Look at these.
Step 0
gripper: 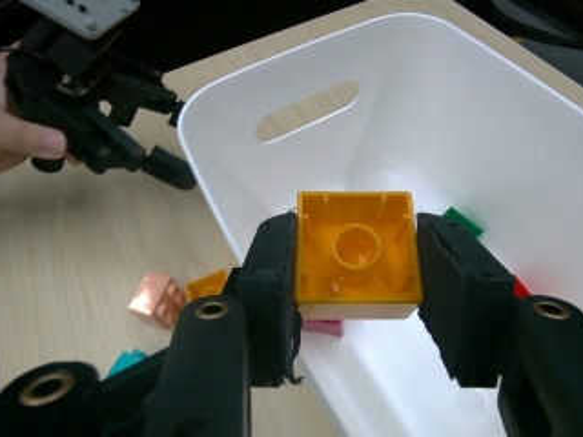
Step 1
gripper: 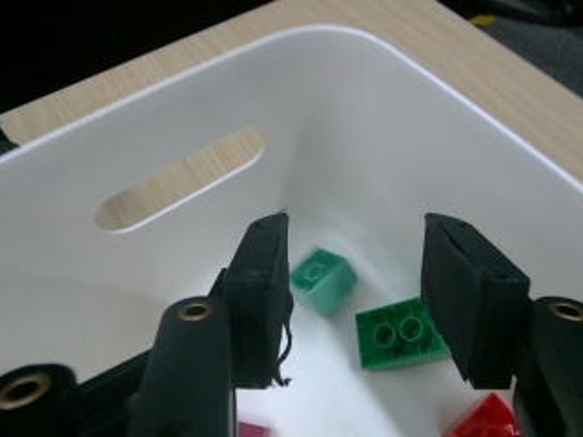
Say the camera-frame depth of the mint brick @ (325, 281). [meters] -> 0.232
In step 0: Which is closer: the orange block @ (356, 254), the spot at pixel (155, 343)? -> orange block @ (356, 254)
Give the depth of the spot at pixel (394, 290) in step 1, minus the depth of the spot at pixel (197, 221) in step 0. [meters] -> -0.115
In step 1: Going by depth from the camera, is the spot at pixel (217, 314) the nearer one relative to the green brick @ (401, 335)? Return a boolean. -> True
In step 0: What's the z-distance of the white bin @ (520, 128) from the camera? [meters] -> 0.225
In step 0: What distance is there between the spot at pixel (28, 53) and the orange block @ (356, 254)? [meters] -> 0.257
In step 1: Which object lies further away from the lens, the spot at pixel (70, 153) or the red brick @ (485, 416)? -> red brick @ (485, 416)
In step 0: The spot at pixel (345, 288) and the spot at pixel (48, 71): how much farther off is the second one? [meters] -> 0.163
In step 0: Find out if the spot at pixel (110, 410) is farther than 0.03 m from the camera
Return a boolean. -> True
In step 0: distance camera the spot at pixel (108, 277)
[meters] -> 0.336
